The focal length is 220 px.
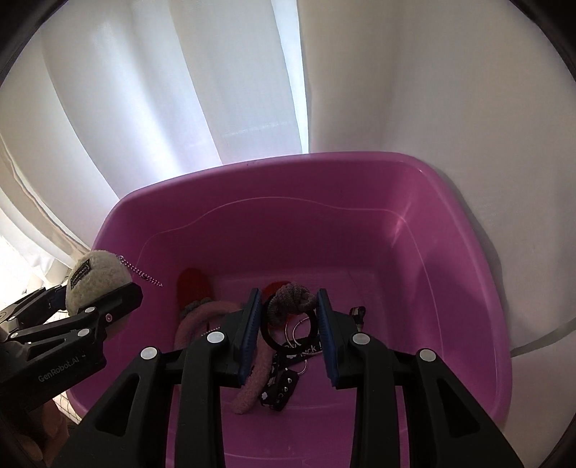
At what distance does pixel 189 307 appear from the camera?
0.927ft

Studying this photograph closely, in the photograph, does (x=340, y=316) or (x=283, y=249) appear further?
(x=283, y=249)

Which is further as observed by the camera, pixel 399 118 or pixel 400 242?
pixel 400 242

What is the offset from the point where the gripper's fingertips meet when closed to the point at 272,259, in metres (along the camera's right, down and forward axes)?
(-0.024, -0.017, 0.172)

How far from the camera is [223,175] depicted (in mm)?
201

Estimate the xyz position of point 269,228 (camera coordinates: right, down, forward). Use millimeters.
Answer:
(-24, -19, 257)

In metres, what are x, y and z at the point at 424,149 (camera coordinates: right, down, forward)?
(0.125, -0.088, 0.164)

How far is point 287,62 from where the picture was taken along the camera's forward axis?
5.41 inches

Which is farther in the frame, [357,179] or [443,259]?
[357,179]

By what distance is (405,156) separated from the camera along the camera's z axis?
0.181m

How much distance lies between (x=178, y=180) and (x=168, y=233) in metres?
0.083

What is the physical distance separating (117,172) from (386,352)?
0.292 m

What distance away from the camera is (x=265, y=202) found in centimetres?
22.8

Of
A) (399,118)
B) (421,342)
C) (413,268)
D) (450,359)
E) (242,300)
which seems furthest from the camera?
(242,300)

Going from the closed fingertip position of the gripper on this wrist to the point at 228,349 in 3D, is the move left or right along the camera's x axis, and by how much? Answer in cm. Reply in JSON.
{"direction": "left", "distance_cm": 2.4}

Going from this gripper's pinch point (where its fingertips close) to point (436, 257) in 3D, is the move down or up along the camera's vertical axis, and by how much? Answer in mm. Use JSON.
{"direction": "up", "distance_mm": 26}

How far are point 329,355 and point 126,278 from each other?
5.08 inches

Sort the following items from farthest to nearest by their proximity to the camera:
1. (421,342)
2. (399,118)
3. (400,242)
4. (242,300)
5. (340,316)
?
1. (242,300)
2. (400,242)
3. (421,342)
4. (399,118)
5. (340,316)

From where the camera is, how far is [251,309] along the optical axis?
0.326ft

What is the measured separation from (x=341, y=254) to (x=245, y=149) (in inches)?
7.09

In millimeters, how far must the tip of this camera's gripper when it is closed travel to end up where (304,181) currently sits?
126

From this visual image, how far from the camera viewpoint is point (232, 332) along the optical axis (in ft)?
0.276

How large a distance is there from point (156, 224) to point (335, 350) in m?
0.256

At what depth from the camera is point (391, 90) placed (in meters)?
0.132

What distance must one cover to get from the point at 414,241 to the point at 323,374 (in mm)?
193

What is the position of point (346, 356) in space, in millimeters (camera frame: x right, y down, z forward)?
(20, 40, 71)

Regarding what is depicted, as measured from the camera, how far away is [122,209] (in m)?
0.205
